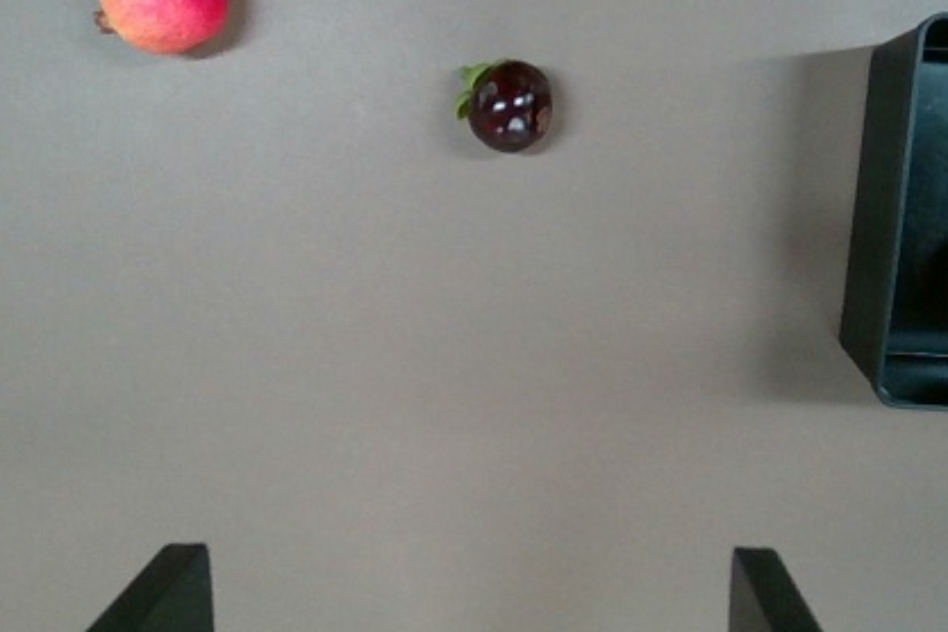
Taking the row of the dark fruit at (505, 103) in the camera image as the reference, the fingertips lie below it.
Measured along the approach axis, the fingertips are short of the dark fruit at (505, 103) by 42.4 centimeters.
